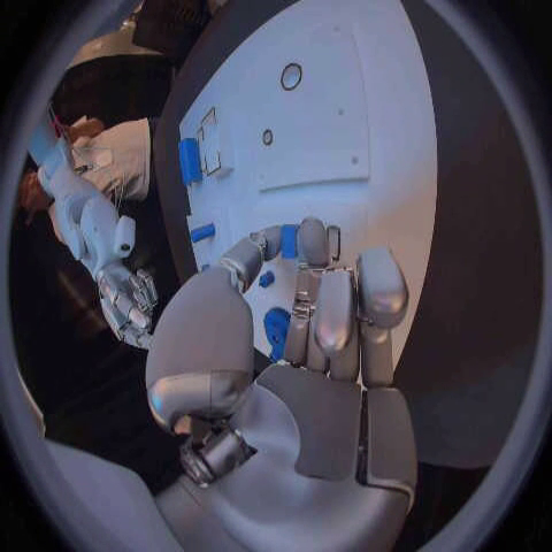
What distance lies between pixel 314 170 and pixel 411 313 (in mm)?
131

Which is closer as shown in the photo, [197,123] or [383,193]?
[383,193]

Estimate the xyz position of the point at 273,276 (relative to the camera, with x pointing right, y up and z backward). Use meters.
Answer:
(-0.008, 0.000, -0.194)

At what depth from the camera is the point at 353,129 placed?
0.085 meters

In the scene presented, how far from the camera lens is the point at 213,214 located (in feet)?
0.745

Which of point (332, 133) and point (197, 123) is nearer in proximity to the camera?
point (332, 133)

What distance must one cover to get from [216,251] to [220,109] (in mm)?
172

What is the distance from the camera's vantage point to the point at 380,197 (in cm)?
9.4

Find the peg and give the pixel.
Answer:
[288, 239]

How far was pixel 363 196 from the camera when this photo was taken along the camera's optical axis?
0.101 metres

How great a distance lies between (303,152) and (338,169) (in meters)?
0.033

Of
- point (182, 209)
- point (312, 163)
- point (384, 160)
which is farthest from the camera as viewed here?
point (182, 209)

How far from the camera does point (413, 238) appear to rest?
88 mm

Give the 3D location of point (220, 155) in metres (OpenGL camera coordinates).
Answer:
(-0.069, 0.114, -0.156)

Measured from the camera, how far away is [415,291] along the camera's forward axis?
9.8cm

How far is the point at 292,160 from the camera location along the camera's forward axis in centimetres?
12.2

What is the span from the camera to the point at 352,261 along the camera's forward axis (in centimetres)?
12.5

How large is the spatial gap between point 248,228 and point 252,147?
76mm
